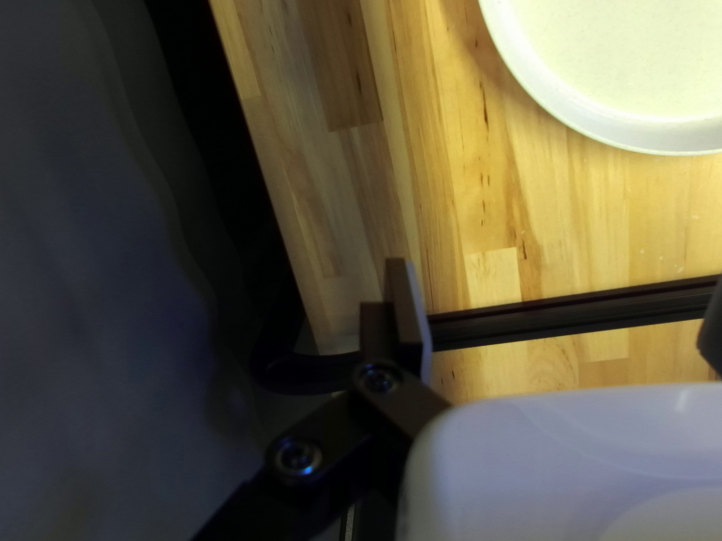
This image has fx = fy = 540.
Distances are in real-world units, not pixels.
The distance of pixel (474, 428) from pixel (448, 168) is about 28.0 cm.
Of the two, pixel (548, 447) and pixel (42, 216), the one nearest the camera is pixel (548, 447).
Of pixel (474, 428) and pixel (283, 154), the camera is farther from pixel (283, 154).
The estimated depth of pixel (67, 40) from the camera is 33.7 cm.
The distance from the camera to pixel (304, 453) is 9.2 cm.
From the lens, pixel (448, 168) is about 33.8 cm away.
